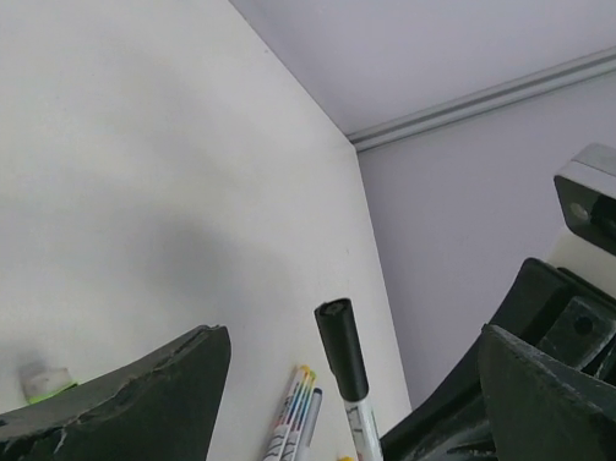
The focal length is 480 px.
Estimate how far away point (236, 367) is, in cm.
29.8
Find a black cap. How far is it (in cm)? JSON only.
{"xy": [337, 325], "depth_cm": 15.2}
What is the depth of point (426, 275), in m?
0.768
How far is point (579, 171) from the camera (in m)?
0.199
